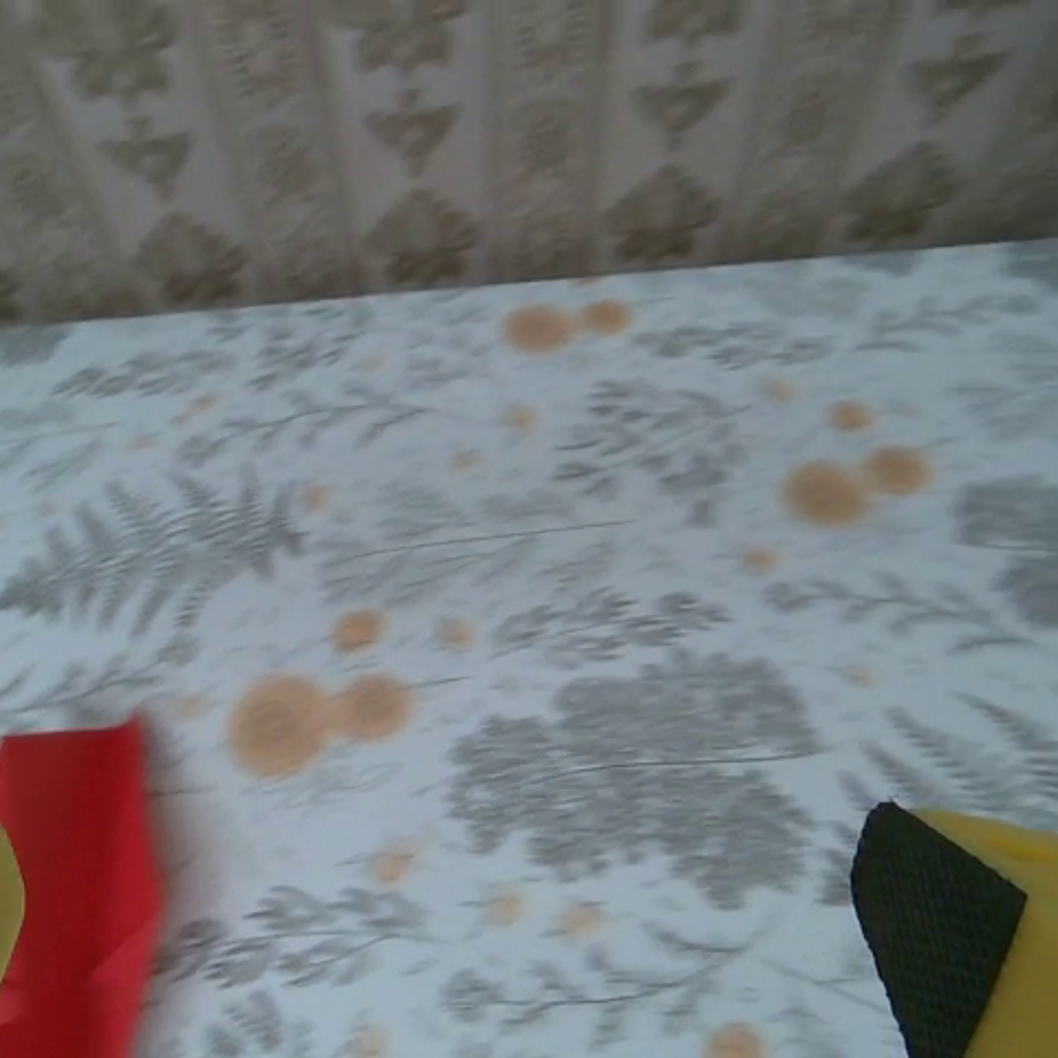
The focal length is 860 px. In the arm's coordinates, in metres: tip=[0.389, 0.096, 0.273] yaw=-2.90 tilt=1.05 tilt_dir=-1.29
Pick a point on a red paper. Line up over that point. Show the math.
Red paper: pixel (65, 792)
Going straight down, the gripper lands at: (500, 1043)
Offset right in the image ≈ -0.167 m
Offset up in the image ≈ 0.087 m
Image right, in the arm's axes = (cos(yaw), sin(yaw)) = (cos(-2.90), sin(-2.90)) = (-0.971, -0.239)
Image up, in the arm's axes = (-sin(yaw), cos(yaw)) = (0.239, -0.971)
Move = offset right × image right + offset up × image up = -0.167 × (-0.971, -0.239) + 0.087 × (0.239, -0.971) = (0.183, -0.045) m
Target = tip + move = (0.389, 0.096) + (0.183, -0.045) = (0.572, 0.051) m
Length of the move = √(0.183² + (-0.045)²) = 0.188 m
Lined up already (within 0.02 m)? 0.188 ≥ 0.02, so no
